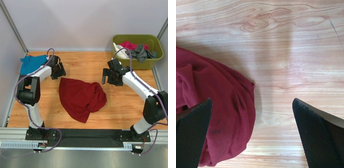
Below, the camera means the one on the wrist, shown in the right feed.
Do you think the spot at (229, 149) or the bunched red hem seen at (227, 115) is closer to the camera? The closer one is the bunched red hem seen at (227, 115).
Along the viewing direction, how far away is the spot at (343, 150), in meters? 0.069 meters from the camera.
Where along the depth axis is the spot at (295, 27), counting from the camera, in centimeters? It's 21.3 centimeters away.
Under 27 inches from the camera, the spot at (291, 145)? Yes.
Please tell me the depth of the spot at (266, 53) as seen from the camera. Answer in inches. It's roughly 9.2 inches from the lens.
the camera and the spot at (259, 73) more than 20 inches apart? No.
